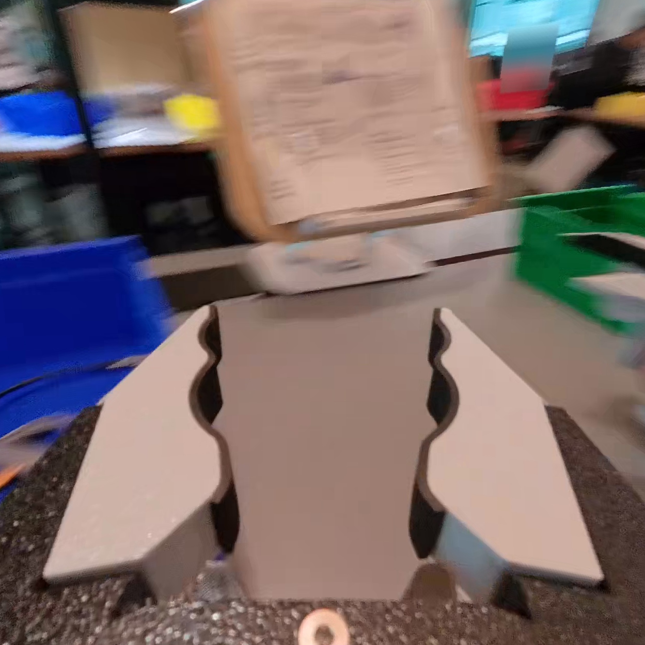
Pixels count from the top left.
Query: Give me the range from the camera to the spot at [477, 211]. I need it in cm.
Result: 54.4 cm
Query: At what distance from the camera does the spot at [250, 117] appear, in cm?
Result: 42.2 cm
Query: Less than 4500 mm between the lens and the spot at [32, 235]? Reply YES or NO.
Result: YES
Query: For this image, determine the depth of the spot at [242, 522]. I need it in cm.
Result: 25.8 cm
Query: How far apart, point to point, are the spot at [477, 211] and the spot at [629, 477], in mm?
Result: 357 mm
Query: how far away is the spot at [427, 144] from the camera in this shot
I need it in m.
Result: 0.506 m
